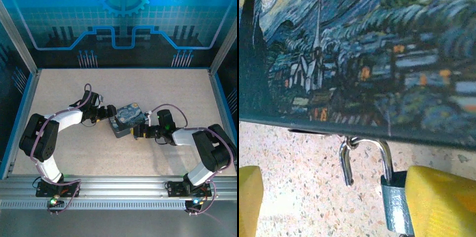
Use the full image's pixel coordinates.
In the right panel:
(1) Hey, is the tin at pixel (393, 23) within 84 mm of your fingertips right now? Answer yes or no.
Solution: yes
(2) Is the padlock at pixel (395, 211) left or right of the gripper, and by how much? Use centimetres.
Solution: 2.5 cm to the right
